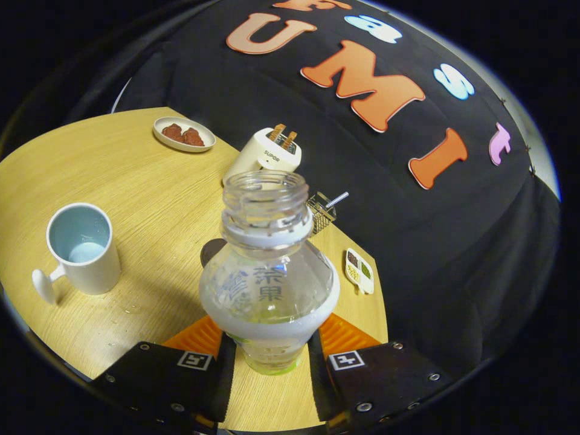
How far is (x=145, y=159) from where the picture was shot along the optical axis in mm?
327

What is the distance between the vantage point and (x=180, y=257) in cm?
25.3

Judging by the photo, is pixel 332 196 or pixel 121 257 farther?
pixel 332 196

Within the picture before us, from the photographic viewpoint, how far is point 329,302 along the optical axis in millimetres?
81

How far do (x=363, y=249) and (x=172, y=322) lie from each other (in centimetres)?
72.4

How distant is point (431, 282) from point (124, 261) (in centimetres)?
111.6

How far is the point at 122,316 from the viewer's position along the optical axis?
0.434 ft

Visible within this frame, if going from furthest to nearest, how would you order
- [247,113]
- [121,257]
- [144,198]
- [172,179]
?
[247,113] → [172,179] → [144,198] → [121,257]

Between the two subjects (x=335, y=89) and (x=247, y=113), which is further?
(x=247, y=113)

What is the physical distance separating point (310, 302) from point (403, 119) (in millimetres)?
675

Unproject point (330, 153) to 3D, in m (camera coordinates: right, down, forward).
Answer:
(0.134, -0.238, 0.603)

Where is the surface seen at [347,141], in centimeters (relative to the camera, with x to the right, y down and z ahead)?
(18.5, -27.6, 57.0)

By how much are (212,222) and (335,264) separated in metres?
0.361

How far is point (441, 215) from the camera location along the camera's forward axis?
2.067 feet

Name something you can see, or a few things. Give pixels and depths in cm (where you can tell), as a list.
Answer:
- white mug [83, 250]
- wire basket [322, 212]
- clear plastic bottle [268, 271]
- small divided dish [359, 269]: 57.1 cm
- white toaster [264, 154]: 36.4 cm
- wooden table [123, 163]: 27.7 cm

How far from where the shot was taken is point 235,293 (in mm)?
73

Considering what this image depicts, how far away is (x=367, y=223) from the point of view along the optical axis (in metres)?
0.717

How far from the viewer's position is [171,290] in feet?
0.673
